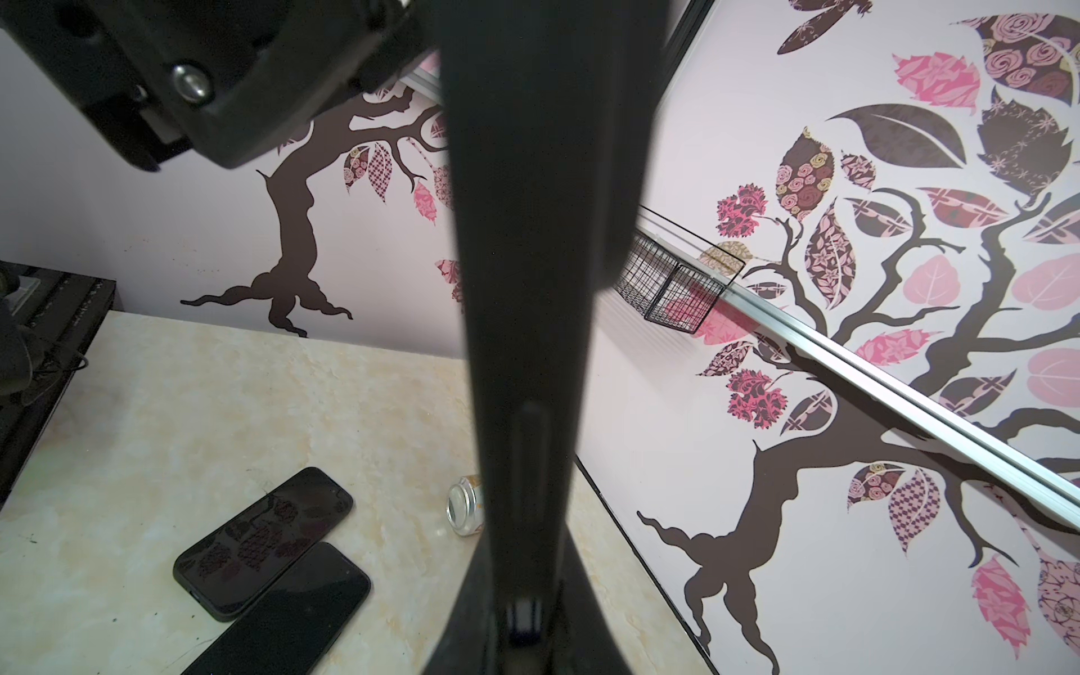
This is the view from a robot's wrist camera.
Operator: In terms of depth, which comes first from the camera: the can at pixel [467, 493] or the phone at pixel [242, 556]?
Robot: The phone
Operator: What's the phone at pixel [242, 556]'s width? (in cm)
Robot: About 7.1 cm
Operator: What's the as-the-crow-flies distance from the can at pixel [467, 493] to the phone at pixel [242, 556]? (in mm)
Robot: About 228 mm
